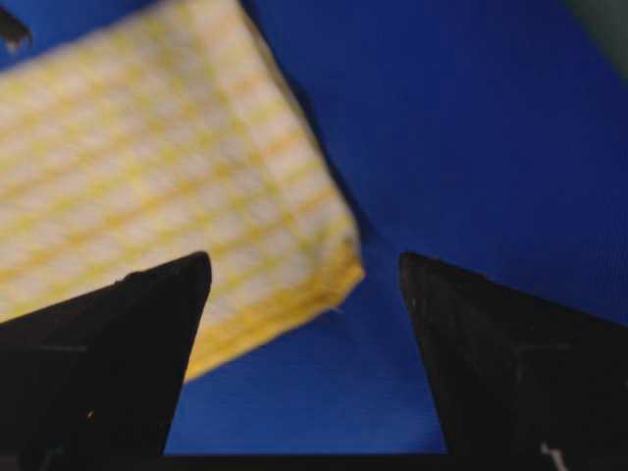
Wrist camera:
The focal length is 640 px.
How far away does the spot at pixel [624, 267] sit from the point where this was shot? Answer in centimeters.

Maybe 23.3 cm.

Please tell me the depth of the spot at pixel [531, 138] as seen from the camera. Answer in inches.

The spot at pixel [531, 138] sits about 9.8 in away.

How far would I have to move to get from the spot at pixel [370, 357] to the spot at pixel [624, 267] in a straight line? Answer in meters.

I get 0.099 m.

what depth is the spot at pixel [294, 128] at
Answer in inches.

Maybe 9.9 in.

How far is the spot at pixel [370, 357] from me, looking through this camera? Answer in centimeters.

The depth is 22.5 cm.

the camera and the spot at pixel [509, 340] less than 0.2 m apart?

Yes

